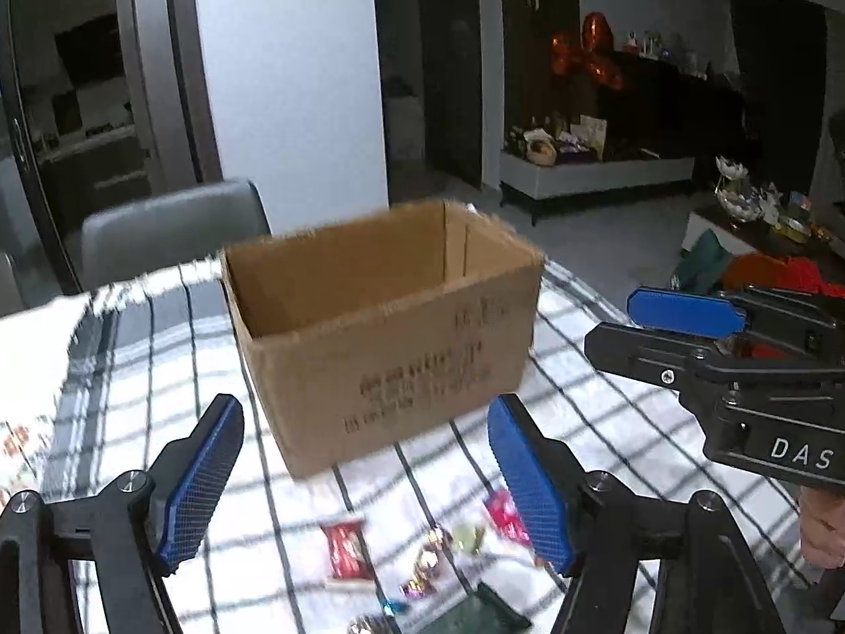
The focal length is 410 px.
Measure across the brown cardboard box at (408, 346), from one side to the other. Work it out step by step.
Real span ~ 20.1 cm
Opposite edges: (360, 219), (437, 423)
Span in pixels = sqrt((437 - 360)**2 + (423 - 219)**2) = 218 px
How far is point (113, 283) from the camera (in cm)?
65.8
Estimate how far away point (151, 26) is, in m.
1.10
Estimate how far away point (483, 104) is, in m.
2.57
